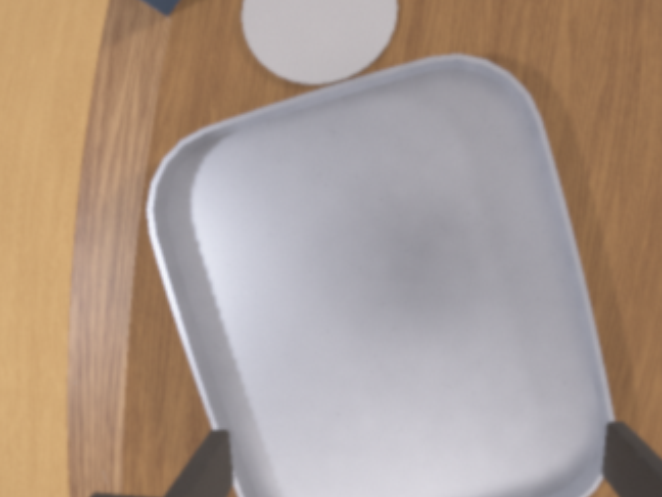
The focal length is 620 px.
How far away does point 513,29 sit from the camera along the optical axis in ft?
1.233

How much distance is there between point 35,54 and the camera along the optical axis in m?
1.087

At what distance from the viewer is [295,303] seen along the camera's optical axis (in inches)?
15.85

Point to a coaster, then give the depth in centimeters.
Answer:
(319, 11), 38.8 centimeters

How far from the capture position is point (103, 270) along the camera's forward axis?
0.423m

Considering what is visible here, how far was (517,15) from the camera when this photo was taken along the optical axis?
1.230ft

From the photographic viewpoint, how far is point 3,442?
45.42 inches

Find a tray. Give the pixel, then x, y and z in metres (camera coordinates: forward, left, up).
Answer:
[387, 311], at (0.395, -0.036, -0.041)

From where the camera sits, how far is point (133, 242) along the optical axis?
41.8 cm
